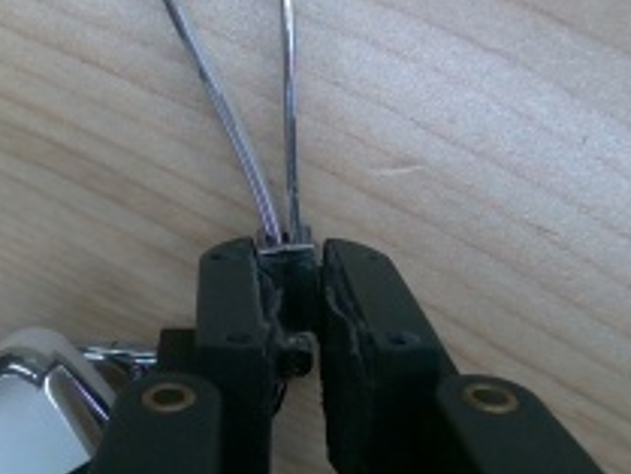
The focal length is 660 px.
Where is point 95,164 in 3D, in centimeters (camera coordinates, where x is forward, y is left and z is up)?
(11.1, 3.8, 1.3)

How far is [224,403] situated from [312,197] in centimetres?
4.8

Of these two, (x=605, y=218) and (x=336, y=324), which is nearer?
(x=336, y=324)

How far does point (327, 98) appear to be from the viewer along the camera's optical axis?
0.11 meters

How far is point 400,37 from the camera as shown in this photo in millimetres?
111

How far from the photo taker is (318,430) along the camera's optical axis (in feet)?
0.36

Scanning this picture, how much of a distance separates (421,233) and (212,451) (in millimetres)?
62

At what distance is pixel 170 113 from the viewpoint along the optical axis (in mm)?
110

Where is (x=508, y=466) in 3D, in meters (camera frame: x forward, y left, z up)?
(0.062, -0.018, -0.021)

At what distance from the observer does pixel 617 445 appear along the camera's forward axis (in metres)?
0.12

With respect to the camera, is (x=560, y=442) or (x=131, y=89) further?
(x=131, y=89)

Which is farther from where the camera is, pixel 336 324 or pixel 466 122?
pixel 466 122

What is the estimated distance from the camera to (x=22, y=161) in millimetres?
110

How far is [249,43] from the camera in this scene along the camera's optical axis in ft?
0.36

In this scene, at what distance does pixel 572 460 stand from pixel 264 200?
0.208ft

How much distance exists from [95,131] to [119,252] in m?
0.02

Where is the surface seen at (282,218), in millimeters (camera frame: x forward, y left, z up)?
(110, 6, 3)

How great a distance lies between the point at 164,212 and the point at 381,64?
0.04 metres

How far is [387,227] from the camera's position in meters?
0.11

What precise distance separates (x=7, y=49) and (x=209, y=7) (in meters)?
0.04

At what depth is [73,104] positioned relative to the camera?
110mm
